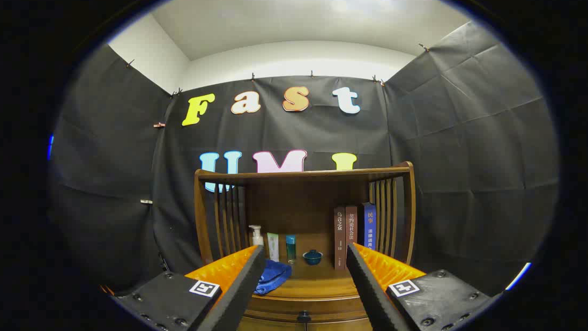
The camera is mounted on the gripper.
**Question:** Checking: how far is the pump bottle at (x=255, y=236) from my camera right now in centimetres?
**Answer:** 61.6 cm

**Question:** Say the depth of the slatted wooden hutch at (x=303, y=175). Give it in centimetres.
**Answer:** 39.5 cm

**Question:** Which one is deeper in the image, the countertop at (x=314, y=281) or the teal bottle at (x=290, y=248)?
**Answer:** The teal bottle

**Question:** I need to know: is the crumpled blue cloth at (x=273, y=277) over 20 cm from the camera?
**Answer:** Yes

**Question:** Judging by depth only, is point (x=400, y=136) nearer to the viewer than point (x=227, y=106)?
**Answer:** Yes

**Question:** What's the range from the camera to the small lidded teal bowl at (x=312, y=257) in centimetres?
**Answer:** 54.9 cm

